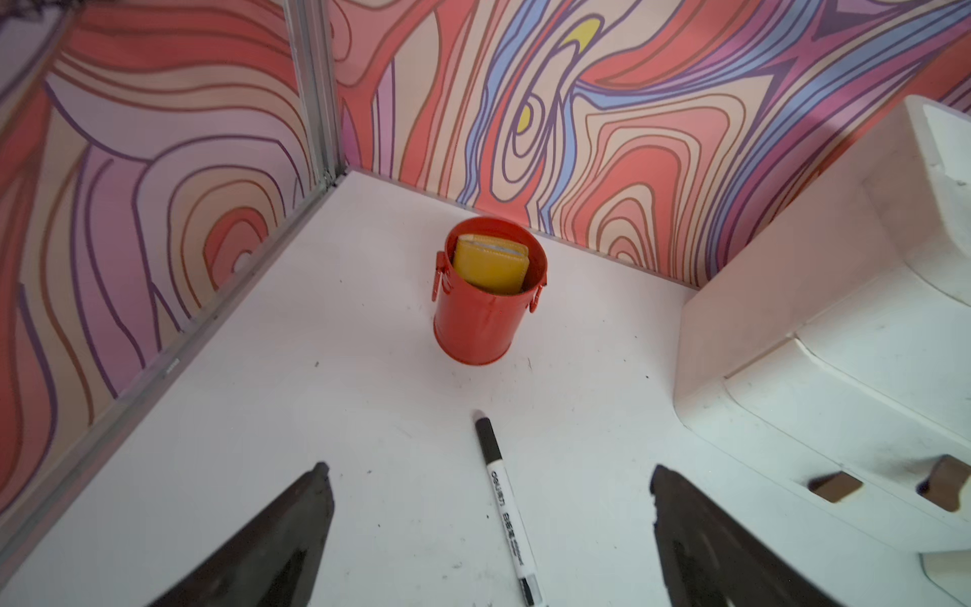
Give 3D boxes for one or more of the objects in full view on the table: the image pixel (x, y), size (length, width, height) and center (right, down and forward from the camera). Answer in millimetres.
- red metal bucket: [473, 326]; [93, 90, 99]; [-2, 1, 345] mm

